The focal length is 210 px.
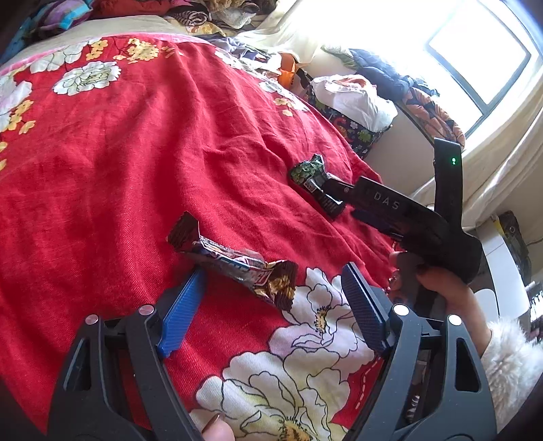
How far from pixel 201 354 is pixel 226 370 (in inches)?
0.64

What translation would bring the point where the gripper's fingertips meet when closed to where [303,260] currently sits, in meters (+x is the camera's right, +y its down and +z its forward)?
(0.027, 0.001, 0.037)

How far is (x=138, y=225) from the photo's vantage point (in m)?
0.094

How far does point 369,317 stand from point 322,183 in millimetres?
160

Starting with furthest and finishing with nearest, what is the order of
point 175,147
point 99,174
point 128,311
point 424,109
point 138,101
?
point 424,109 > point 138,101 > point 175,147 > point 99,174 > point 128,311

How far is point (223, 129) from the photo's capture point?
0.655 ft

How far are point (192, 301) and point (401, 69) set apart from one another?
1.815 metres

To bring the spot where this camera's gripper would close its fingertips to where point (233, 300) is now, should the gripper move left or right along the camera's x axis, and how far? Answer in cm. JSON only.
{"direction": "left", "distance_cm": 2.1}

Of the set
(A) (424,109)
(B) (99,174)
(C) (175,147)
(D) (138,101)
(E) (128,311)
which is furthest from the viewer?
(A) (424,109)

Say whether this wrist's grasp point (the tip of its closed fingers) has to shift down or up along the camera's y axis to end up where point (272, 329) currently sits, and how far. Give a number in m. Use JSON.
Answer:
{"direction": "down", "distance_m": 0.036}

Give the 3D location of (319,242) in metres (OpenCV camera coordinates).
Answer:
(0.044, 0.024, 0.186)

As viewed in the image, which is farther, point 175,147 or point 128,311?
point 175,147

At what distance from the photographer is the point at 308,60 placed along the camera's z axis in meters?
1.231

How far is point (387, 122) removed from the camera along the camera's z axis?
95.5 centimetres

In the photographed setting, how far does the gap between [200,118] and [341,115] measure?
97.2cm

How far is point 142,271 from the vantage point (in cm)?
8.2

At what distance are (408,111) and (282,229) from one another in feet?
4.708

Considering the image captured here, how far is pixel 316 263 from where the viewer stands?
0.576ft

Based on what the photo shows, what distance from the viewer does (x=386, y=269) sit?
0.717 feet

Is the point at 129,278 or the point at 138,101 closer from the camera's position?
the point at 129,278

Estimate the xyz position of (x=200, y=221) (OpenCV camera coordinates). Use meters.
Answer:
(-0.042, 0.003, 0.120)

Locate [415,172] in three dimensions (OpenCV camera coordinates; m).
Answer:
(0.980, -0.294, 1.148)

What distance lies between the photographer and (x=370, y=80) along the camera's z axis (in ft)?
3.416

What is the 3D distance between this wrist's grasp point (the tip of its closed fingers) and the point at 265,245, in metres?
0.025

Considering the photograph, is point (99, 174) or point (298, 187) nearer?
point (99, 174)

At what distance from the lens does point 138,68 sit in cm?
20.1

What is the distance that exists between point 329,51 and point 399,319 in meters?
1.742
